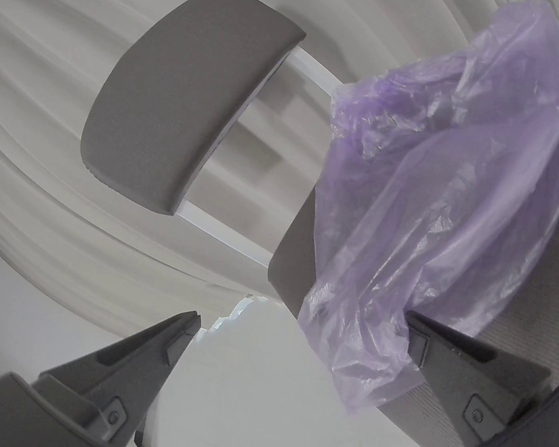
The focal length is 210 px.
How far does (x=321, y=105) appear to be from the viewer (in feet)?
1.367

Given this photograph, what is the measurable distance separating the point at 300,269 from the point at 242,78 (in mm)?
283

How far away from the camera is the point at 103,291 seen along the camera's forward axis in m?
1.061

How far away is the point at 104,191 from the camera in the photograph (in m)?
0.585

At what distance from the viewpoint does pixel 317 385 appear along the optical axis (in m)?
0.563

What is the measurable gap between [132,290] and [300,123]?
4.212 feet

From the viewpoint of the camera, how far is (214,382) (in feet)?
3.191

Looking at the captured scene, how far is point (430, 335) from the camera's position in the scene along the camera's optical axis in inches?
2.45

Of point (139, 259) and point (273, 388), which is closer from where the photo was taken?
point (273, 388)

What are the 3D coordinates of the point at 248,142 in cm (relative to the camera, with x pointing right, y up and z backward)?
(-7.9, 20.5, -49.6)

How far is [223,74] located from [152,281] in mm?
1099

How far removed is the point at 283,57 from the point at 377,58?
21.2 centimetres

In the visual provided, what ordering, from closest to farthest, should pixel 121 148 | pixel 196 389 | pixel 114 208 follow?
pixel 121 148
pixel 114 208
pixel 196 389

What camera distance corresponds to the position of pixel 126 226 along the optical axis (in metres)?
0.666

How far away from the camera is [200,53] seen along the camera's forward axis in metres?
0.236

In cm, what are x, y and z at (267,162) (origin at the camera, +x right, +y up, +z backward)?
(-3.1, 16.4, -53.7)

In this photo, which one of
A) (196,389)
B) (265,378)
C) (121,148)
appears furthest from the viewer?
(196,389)

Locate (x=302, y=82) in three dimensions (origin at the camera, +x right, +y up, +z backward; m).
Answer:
(0.048, 0.294, -0.373)

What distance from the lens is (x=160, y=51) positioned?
0.218m

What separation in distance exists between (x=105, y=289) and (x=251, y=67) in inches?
58.64

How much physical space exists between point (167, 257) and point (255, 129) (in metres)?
0.674

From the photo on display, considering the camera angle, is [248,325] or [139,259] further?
[248,325]

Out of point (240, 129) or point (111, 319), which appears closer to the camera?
point (240, 129)
